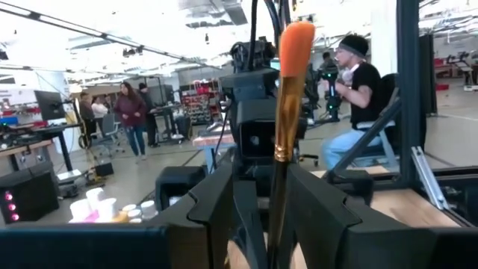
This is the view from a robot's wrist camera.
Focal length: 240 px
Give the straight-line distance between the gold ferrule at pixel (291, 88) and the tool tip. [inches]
approximately 1.7 inches
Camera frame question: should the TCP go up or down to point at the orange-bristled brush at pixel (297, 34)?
up
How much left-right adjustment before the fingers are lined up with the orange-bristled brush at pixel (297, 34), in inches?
0.4 inches right
